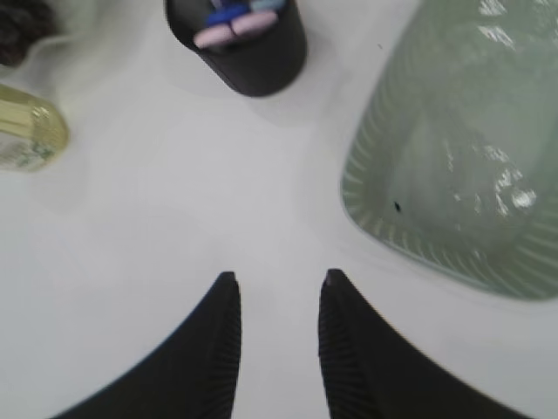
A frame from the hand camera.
(1) What's the depth to the surface at (46, 201)? Round it. Answer in a sentence.
Solution: The distance from the camera to the surface at (46, 201) is 39 centimetres.
(2) depth of the surface at (150, 166)
Round it. Answer in a sentence.
Solution: Seen from the camera, the surface at (150, 166) lies at a depth of 38 centimetres.
(3) between the surface at (350, 230) and the surface at (432, 397) which is further from camera
Answer in a sentence.
Solution: Comparing how far the surface at (350, 230) and the surface at (432, 397) are from the camera, the farther is the surface at (350, 230).
(4) Which lies at a shorter distance from the camera: the surface at (452, 248) or the surface at (15, 323)? Answer in a sentence.
Solution: Checking the surface at (452, 248) against the surface at (15, 323), the one with less depth is the surface at (452, 248).
(5) Give me the range from the camera to the surface at (69, 260). Round it. Answer in a sentence.
Solution: Along the camera's viewing axis, the surface at (69, 260) is 38 centimetres out.
(6) The surface at (15, 323) from the surface at (69, 260), distance? Round it. Answer in a sentence.
Solution: The distance separating the surface at (15, 323) and the surface at (69, 260) is roughly 8 centimetres.
